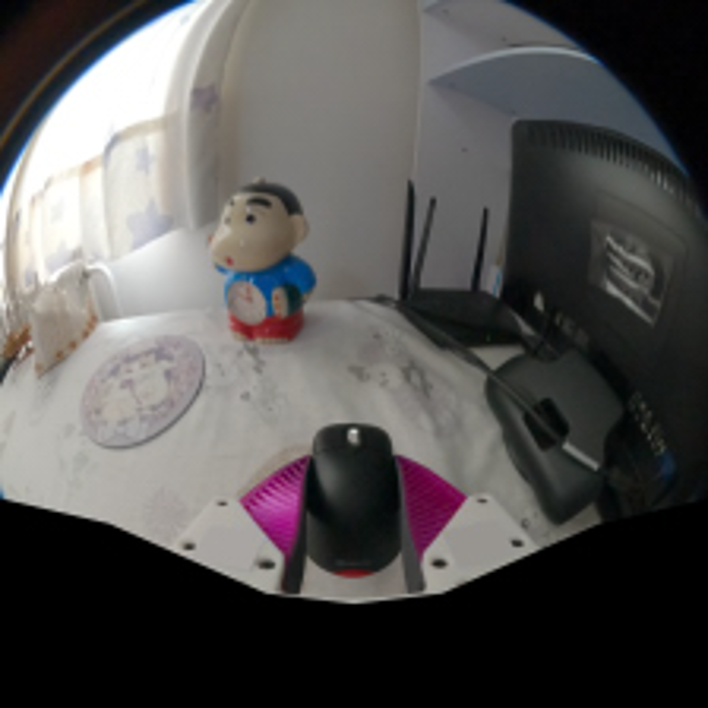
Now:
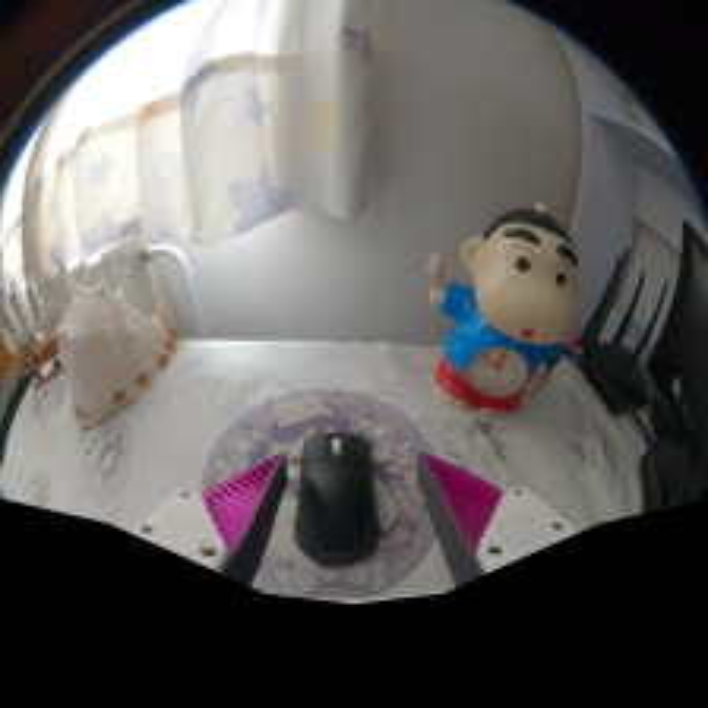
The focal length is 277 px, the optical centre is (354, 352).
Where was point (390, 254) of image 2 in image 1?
hidden
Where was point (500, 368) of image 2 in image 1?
[252, 300]
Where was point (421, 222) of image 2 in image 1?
hidden
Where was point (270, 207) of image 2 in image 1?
[156, 229]
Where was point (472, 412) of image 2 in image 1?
[247, 341]
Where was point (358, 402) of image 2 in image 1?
[174, 341]
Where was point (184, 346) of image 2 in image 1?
[99, 326]
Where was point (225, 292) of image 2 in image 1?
[139, 298]
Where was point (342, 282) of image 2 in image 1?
[216, 280]
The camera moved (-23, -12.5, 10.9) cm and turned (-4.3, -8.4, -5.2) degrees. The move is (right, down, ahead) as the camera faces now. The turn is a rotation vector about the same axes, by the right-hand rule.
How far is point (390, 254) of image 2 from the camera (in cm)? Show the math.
Match in image 1: hidden, so can't triangulate
Estimated depth ~ 55.0 cm
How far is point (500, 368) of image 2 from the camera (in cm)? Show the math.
Match in image 1: (252, 300)
Lens distortion: too large to triangulate
Estimated depth ~ 25.0 cm
